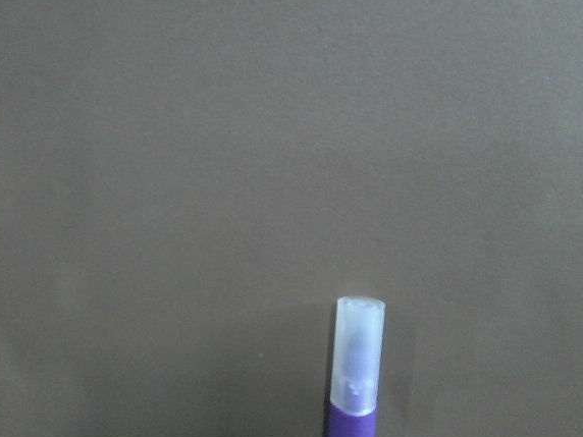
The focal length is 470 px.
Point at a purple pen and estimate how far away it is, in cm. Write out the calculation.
Position in the image: (359, 314)
Opposite edges: (332, 381), (377, 384)
Size in pixels = √((377 - 332)² + (384 - 381)²) = 45 px
Physical size ≈ 1.5 cm
Distance = focal length · physical size / size in pixels = 470 · 1.5 / 45 = 15.7 cm
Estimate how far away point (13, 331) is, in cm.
16.3
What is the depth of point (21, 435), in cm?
16.7
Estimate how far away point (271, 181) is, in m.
0.157
